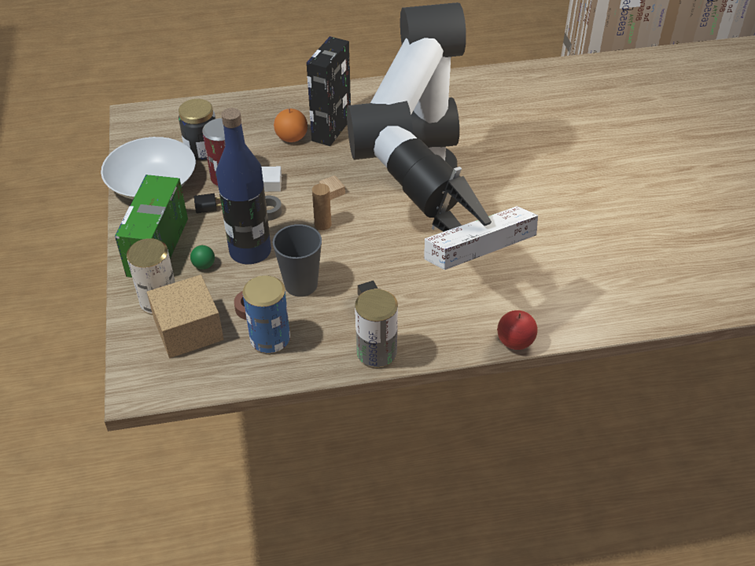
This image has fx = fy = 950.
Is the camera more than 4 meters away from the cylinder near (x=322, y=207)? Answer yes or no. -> no
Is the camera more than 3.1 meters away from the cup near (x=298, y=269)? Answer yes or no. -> no
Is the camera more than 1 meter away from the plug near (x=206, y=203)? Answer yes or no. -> yes
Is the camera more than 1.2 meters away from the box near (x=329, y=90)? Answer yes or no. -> yes
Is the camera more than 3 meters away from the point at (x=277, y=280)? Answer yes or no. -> no
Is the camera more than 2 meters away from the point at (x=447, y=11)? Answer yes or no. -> no
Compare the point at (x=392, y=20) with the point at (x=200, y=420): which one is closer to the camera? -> That would be the point at (x=200, y=420).
